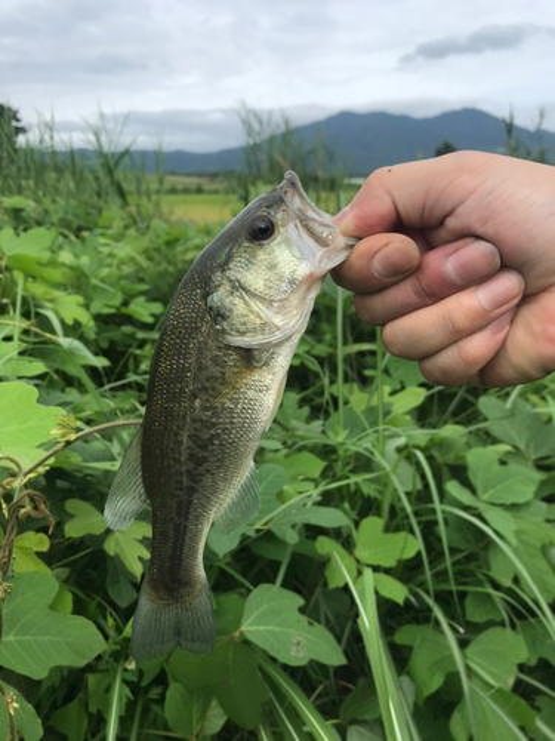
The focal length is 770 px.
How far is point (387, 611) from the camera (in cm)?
56.1
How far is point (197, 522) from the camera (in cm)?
39.2
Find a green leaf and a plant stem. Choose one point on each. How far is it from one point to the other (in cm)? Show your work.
Green leaf: pixel (287, 629), depth ≈ 43.0 cm
Plant stem: pixel (79, 437), depth ≈ 39.6 cm
Gap across the image ≈ 15.4 cm
Depth gap = 43.0 - 39.6 = 3.4 cm
Distance = sqrt(gap across the image^2 + depth gap^2) = sqrt(15.4^2 + 3.4^2) = 15.8 cm
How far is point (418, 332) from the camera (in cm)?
47.1
